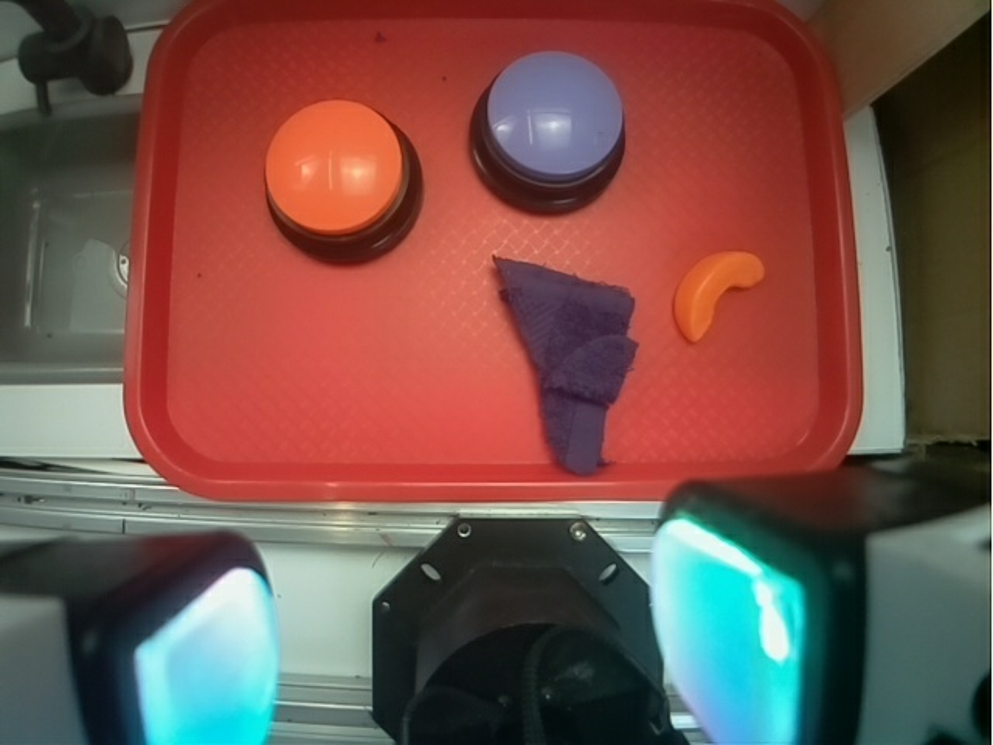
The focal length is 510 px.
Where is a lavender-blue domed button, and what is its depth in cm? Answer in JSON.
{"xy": [553, 129], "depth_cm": 26.4}
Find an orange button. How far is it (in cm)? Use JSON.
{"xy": [337, 176], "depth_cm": 25.9}
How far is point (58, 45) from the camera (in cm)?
27.8
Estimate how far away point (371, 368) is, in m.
0.298
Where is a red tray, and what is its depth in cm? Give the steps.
Location: (309, 419)
Edge pixels: (132, 250), (854, 250)
Size in pixels = 854 - 132 = 722 px
Actual size: about 42.6 cm
Depth = focal length * actual size / size in pixels = 510 * 42.6 / 722 = 30.1 cm
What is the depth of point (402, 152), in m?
0.271
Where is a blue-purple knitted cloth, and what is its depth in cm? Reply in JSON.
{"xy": [577, 353], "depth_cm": 27.7}
